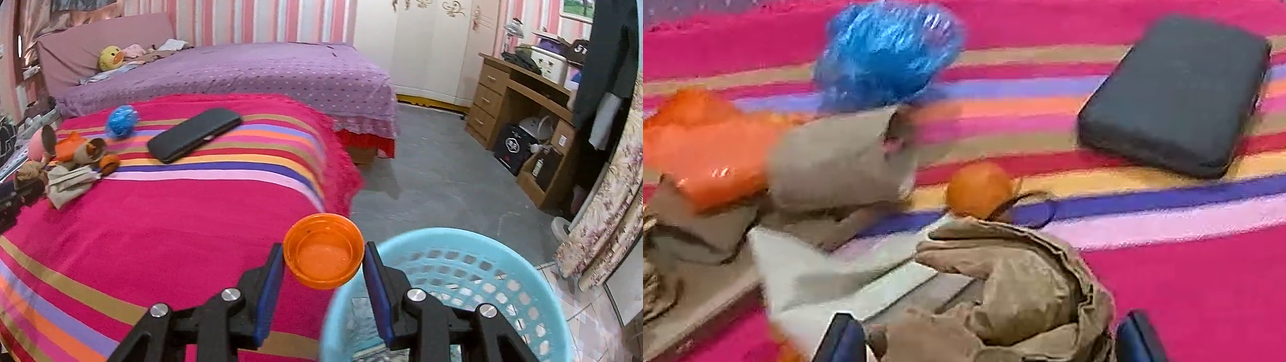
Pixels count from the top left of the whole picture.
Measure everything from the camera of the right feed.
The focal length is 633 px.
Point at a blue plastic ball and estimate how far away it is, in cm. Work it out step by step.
Position in the image: (885, 50)
Edge pixels: (816, 63), (964, 40)
Size in the image = sqrt((964 - 816)^2 + (63 - 40)^2) = 150 px
True size ≈ 8.0 cm
Distance = focal length * true size / size in the image = 633 * 8.0 / 150 = 33.8 cm
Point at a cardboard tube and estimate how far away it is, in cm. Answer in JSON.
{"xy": [846, 163], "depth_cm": 24.7}
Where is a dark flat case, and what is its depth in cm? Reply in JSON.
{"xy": [1177, 91], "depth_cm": 32.7}
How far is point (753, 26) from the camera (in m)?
0.431
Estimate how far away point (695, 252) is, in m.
0.251
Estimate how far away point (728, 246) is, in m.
0.247
